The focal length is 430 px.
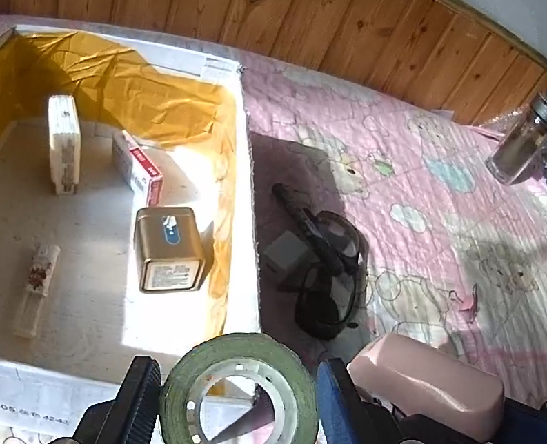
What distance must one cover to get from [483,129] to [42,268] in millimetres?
874

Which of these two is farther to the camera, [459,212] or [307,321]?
[459,212]

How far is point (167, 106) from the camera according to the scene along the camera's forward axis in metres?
0.395

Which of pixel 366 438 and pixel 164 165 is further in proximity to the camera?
pixel 164 165

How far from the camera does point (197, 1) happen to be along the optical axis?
0.596 meters

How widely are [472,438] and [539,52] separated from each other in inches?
34.42

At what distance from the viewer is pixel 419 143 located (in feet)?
2.199

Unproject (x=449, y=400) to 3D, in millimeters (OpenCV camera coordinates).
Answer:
(57, 55, 119)

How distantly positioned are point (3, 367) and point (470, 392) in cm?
17.5

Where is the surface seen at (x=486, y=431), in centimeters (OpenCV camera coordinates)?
(7.3, 6.8, 11.7)

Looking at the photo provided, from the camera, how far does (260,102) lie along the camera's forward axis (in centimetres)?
55.4

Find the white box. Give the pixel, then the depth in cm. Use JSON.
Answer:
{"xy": [76, 394], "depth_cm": 15.9}

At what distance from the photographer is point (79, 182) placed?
36.6cm

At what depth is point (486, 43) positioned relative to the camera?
0.687 metres

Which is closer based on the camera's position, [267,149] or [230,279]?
[230,279]

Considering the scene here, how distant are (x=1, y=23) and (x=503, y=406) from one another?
0.718 m

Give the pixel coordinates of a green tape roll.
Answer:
(239,412)

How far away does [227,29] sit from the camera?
64.3cm

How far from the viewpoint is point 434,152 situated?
0.673 m
